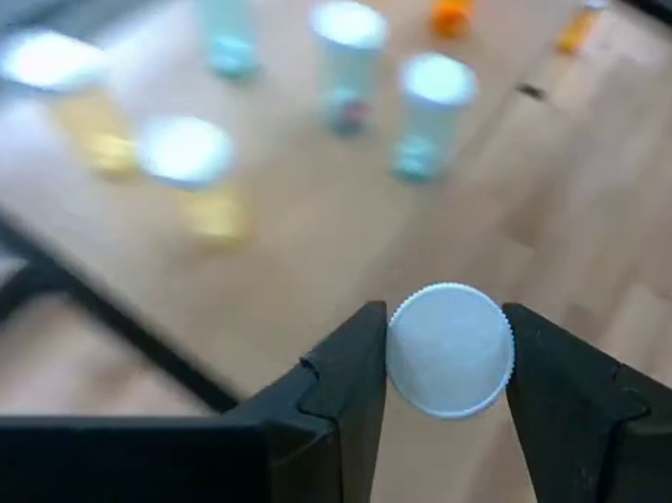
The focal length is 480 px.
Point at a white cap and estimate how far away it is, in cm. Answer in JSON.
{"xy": [450, 337], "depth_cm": 9.2}
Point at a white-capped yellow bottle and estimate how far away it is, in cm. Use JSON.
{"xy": [43, 59], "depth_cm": 16.8}
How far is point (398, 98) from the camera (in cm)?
26.6
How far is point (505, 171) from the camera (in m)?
0.438
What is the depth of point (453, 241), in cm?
39.8
